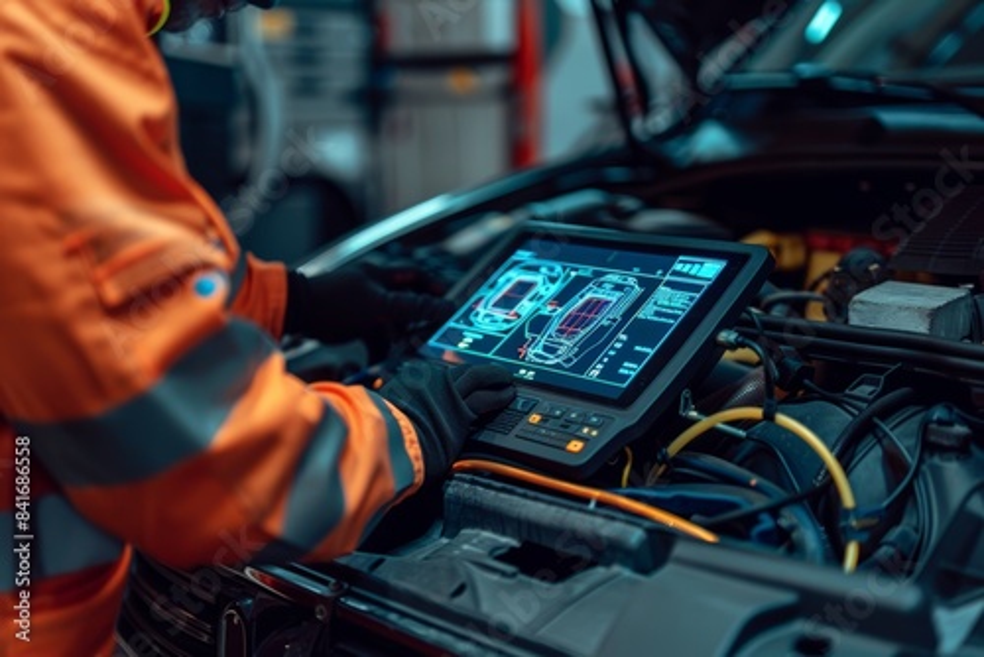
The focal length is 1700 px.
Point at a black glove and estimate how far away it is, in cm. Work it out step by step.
Pixel: (357, 309)
Endpoints: (288, 303), (449, 315)
Apparent span = √((449 - 288)² + (315 - 303)²) = 161 px
Real span ≈ 17.4 cm
Distance from the camera = focal length · real span / apparent span = 1700 · 17.4 / 161 = 183.7 cm
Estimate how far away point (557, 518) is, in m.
1.36
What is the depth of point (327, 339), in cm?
185.3
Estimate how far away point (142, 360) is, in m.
1.20
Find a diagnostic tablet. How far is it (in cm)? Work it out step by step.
Pixel: (591, 333)
Endpoints: (469, 443), (768, 254)
Apparent span = √((768 - 469)² + (443 - 254)²) = 354 px
Real span ≈ 31.8 cm
Distance from the camera = focal length · real span / apparent span = 1700 · 31.8 / 354 = 152.7 cm
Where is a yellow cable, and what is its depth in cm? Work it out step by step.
Pixel: (593, 496)
Endpoints: (455, 463), (715, 534)
Apparent span = √((715 - 455)² + (534 - 463)²) = 270 px
Real span ≈ 21.2 cm
Distance from the camera = focal length · real span / apparent span = 1700 · 21.2 / 270 = 133.5 cm
